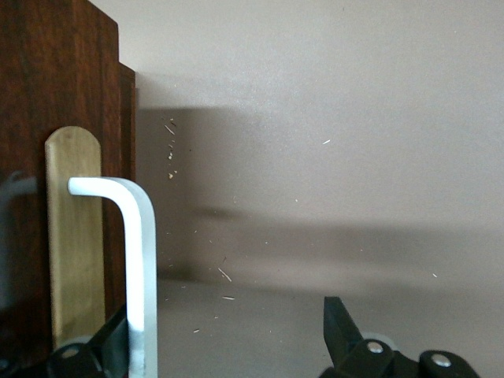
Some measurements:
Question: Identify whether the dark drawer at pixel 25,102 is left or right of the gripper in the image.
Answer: Left.

